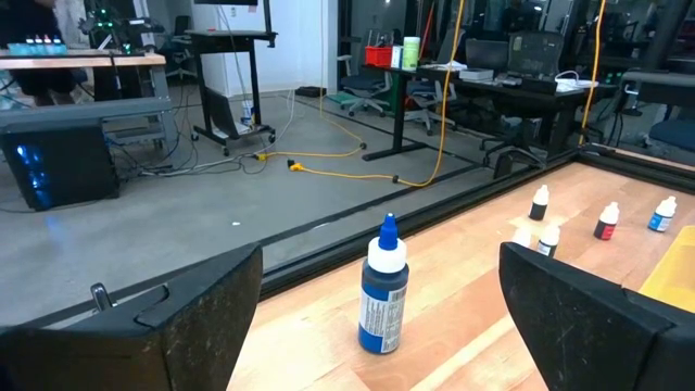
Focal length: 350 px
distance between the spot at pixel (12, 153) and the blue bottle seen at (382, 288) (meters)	2.5
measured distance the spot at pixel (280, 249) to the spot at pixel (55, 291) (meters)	1.0
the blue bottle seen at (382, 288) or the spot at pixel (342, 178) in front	blue bottle seen at (382, 288)
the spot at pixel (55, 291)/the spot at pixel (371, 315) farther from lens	spot at pixel (55, 291)
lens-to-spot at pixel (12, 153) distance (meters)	1.9
